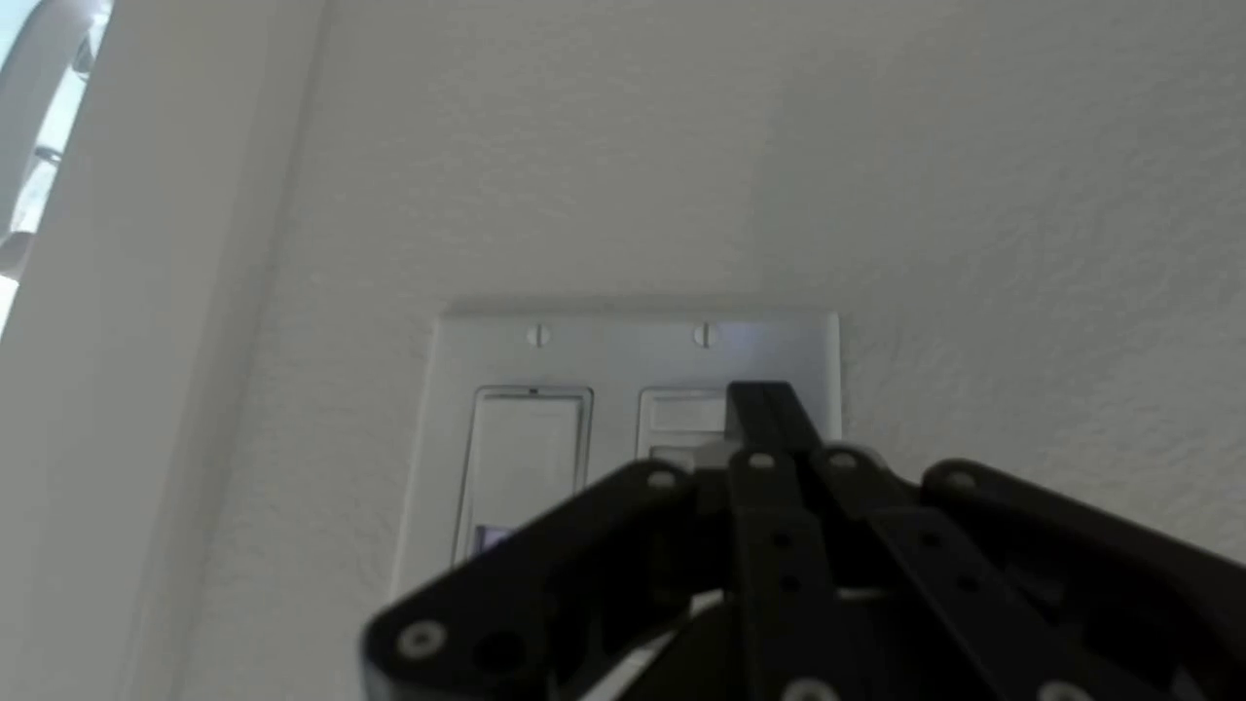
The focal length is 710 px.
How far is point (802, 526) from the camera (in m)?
0.100
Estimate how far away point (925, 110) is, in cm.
20.5
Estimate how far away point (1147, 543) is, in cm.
10.3
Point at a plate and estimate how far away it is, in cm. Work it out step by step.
Pixel: (618, 354)
Edge pixels: (412, 459), (819, 312)
Apparent span = sqrt((819 - 412)^2 + (459 - 312)^2) = 433 px
Physical span ≈ 11.7 cm
Depth = focal length * physical span / apparent span = 710 * 11.7 / 433 = 19.2 cm
